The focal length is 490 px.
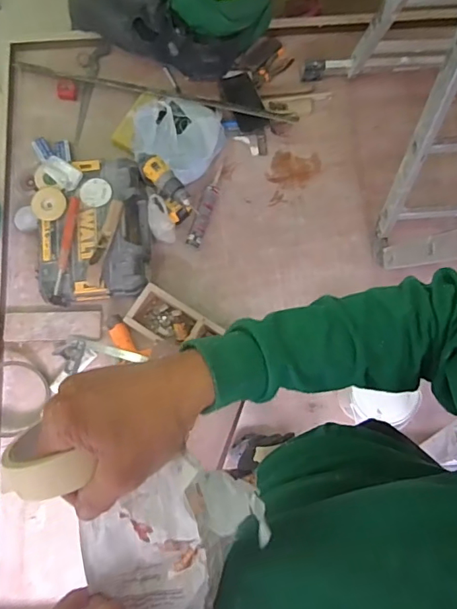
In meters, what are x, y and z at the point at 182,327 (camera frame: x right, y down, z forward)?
(-0.140, 0.071, 1.490)

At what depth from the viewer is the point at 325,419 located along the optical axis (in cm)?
149.7

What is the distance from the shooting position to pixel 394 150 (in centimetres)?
152.2

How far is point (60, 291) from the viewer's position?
1.44 m

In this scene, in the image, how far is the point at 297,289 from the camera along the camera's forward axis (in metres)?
1.57

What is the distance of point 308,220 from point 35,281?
903 mm

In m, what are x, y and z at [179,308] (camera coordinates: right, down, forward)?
(-0.146, 0.013, 1.471)

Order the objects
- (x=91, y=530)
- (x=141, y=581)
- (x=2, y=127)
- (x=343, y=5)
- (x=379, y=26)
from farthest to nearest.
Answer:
(x=343, y=5), (x=2, y=127), (x=379, y=26), (x=141, y=581), (x=91, y=530)

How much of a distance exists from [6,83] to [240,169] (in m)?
0.86

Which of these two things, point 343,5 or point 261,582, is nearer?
point 261,582

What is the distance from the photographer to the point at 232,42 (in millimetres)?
1461

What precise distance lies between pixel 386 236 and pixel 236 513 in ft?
4.16

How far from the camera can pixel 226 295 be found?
1.62 m

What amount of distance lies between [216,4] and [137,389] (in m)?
1.37

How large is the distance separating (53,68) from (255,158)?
0.76 metres

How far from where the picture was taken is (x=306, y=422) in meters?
1.50

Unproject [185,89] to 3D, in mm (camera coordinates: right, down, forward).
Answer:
(-152, -756, 1720)

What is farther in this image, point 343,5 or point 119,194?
point 343,5

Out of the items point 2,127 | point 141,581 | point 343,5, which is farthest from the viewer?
point 343,5

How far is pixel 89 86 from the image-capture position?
166.2cm

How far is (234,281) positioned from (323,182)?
0.43 m

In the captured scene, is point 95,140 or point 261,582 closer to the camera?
point 261,582

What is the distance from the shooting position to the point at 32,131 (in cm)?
167.7
